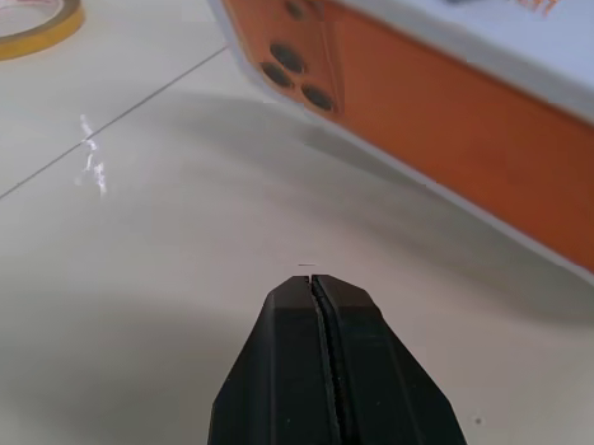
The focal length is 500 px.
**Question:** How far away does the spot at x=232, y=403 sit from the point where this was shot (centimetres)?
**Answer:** 6.3 centimetres

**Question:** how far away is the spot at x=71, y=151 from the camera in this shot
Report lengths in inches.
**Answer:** 9.9 inches

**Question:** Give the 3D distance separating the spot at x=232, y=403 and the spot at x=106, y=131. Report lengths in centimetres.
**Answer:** 23.1 centimetres

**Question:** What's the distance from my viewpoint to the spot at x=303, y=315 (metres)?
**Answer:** 0.075 metres

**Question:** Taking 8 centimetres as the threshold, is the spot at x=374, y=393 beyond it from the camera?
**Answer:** no

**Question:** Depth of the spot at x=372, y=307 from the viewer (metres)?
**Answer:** 0.078 metres

